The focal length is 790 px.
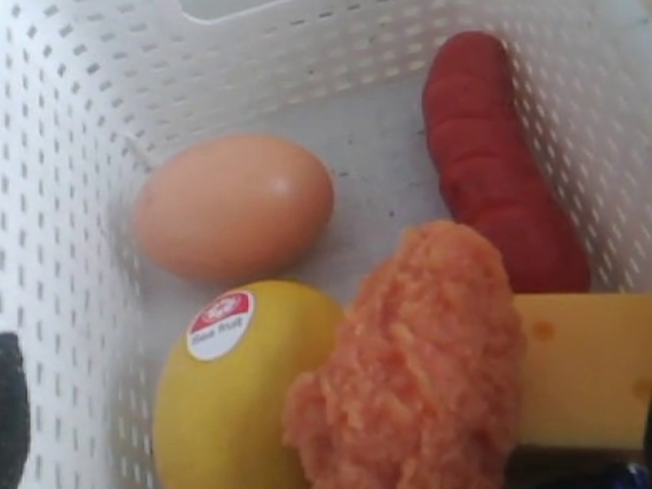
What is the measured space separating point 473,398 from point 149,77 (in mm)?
154

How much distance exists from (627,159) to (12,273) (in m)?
0.135

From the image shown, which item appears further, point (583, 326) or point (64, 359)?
point (64, 359)

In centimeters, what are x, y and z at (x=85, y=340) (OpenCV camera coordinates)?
(-5.9, 2.3, 19.8)

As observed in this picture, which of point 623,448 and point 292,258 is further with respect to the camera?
point 292,258

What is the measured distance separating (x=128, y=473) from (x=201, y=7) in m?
0.130

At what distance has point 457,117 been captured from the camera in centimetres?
22.6

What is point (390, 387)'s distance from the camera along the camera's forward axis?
0.140m

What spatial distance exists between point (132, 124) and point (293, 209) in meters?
0.071

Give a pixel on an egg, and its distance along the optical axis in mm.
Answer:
(234, 204), 217 mm

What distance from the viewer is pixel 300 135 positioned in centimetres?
26.4

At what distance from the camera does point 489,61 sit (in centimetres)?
23.3

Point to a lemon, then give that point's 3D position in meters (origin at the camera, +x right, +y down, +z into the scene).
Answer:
(234, 428), at (-0.018, 0.037, 0.164)

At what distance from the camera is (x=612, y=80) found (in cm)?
16.8

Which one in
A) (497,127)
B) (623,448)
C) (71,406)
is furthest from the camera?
(497,127)

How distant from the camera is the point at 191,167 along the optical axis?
0.739 ft

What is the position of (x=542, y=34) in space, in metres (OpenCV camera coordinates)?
(0.057, -0.055, 0.204)

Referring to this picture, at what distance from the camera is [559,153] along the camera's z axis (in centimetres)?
21.7

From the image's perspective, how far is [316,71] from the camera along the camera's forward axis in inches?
10.13

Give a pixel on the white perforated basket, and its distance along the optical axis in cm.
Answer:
(56, 157), 21.0 cm
